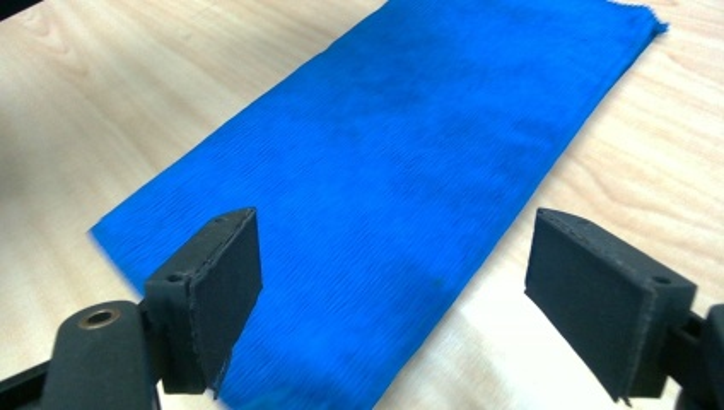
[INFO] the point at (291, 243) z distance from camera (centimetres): 16.9
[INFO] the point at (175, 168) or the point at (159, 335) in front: point at (159, 335)
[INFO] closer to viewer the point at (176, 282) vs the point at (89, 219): point at (176, 282)
